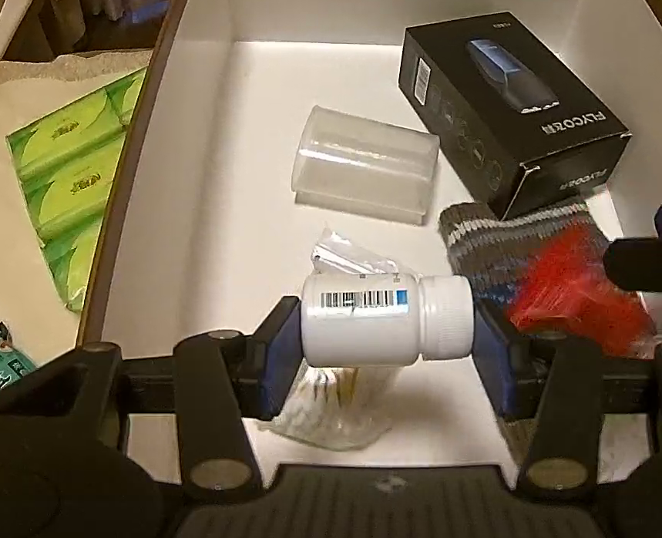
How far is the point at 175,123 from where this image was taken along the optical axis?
23.3 centimetres

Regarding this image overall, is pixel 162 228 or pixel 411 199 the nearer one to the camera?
pixel 162 228

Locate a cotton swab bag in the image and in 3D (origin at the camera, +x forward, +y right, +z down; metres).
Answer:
[328,402], at (0.233, -0.002, 0.055)

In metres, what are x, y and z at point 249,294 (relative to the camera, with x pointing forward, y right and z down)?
(0.280, -0.040, 0.013)

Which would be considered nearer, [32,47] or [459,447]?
[459,447]

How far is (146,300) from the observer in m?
0.20

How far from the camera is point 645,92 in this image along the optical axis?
0.26 metres

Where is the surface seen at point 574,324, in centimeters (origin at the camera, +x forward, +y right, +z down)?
(22.2, 9.9, 2.5)

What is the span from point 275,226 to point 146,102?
0.12 meters

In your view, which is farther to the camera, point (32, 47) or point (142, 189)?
point (32, 47)

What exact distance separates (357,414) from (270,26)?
0.829 ft

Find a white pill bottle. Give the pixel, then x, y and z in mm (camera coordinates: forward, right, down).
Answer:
(386, 319), at (145, 14, 13)

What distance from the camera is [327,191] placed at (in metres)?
0.29

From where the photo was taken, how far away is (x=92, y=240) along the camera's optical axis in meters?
0.50

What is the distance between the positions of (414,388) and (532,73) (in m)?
0.18

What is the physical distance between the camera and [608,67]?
0.30m

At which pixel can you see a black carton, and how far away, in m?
[509,113], 0.271 m

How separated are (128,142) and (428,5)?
239mm

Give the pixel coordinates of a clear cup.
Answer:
(363,175)

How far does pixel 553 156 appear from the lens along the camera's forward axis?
0.26 metres

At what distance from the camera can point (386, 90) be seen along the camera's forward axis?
346 millimetres
